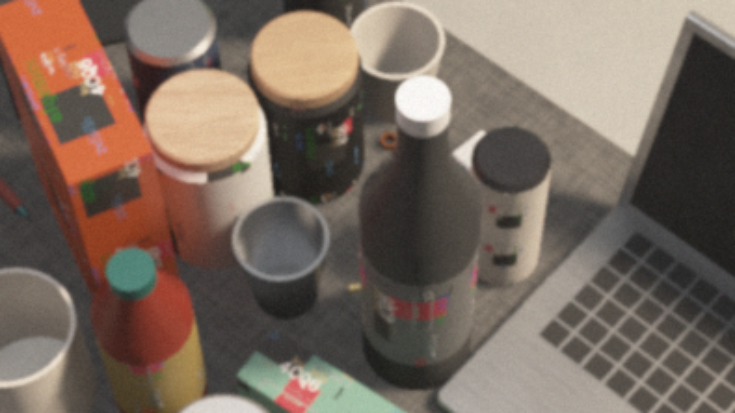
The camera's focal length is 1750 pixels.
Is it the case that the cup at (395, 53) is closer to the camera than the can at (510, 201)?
nope
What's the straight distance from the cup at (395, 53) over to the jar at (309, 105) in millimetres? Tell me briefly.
~171 mm
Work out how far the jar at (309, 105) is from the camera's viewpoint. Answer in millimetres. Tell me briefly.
About 1183 mm from the camera.
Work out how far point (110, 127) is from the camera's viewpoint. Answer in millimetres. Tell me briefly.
I'd say 1058 mm.
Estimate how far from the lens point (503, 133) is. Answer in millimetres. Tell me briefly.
Depth: 1166 mm.
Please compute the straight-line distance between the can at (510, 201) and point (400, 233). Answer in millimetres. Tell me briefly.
Straight line: 131 mm.
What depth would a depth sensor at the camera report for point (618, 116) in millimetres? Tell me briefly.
Roughly 2456 mm from the viewpoint.
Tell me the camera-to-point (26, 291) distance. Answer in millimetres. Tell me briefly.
Maybe 1177 mm.
